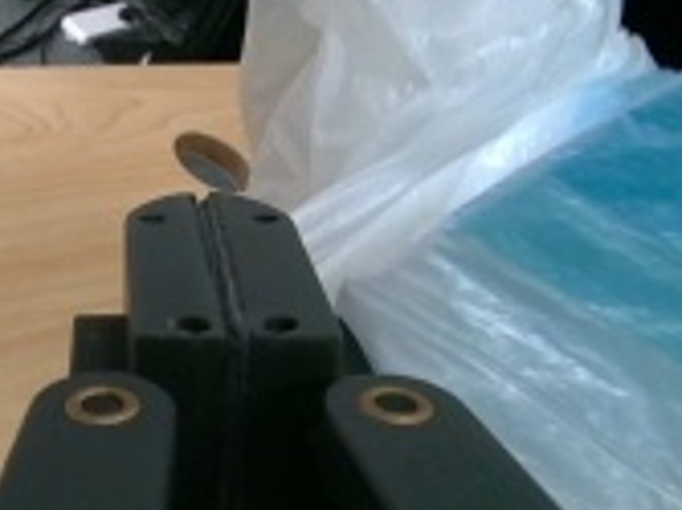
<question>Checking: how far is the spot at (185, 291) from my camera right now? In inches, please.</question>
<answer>3.7 in or so.</answer>
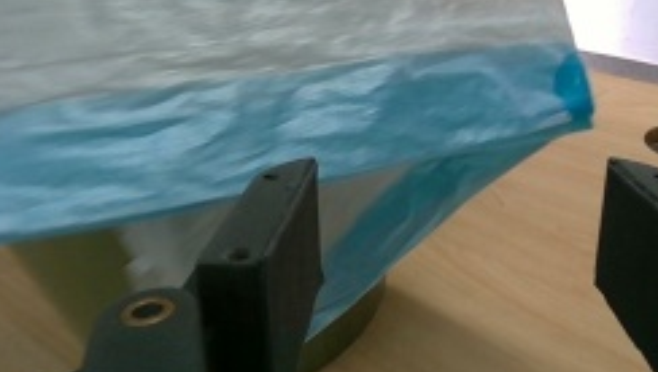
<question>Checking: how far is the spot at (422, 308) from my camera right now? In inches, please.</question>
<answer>12.0 in or so.</answer>
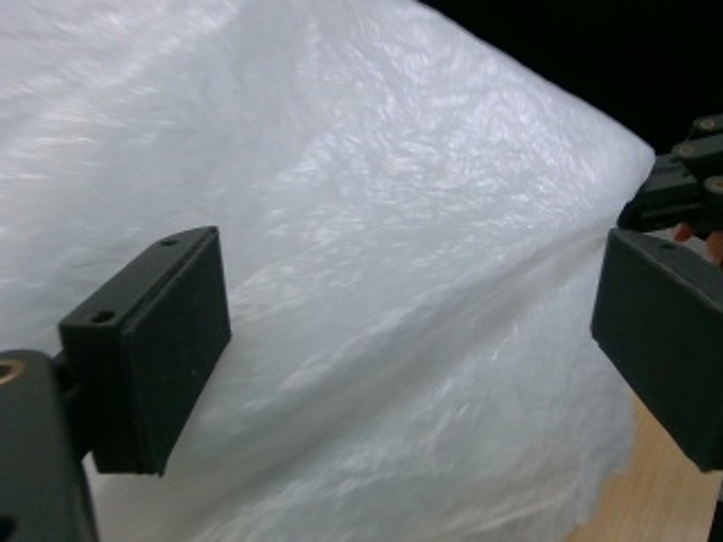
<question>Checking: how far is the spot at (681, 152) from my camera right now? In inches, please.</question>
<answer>7.4 in or so.</answer>
